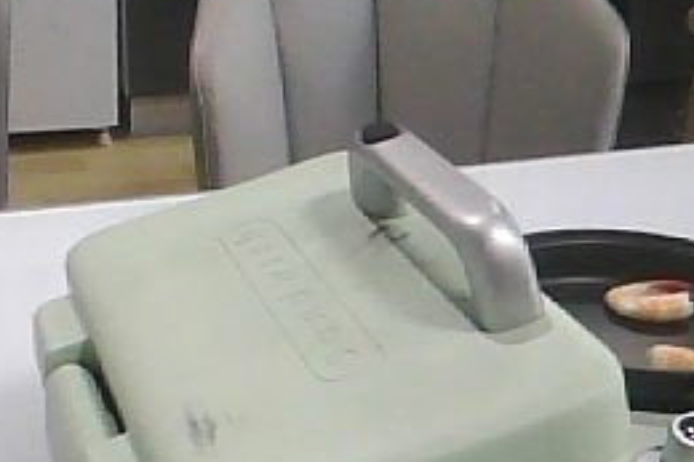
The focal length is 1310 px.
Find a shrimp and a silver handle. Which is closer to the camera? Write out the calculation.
Shrimp: pixel (657, 297), depth ~ 65.5 cm
Silver handle: pixel (391, 164), depth ~ 52.7 cm
Depths: 52.7 < 65.5
Closer: silver handle
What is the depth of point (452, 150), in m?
1.483
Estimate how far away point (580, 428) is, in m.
0.438
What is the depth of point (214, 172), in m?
1.364
